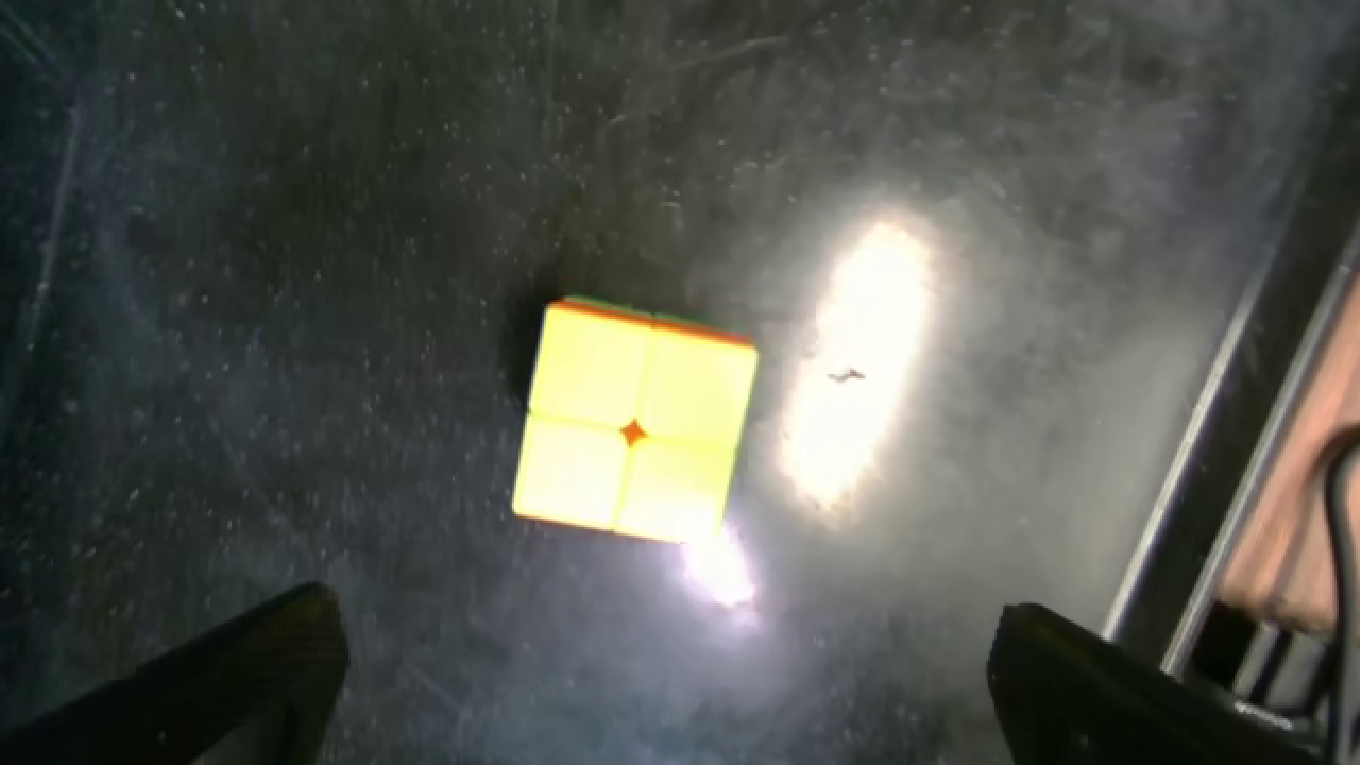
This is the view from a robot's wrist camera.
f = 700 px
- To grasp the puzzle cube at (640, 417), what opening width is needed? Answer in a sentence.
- Measured across, the puzzle cube at (640, 417) comes to 5.2 centimeters.
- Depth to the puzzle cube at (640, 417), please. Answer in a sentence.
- From where the picture was taken, the puzzle cube at (640, 417) is about 16.9 centimeters away.
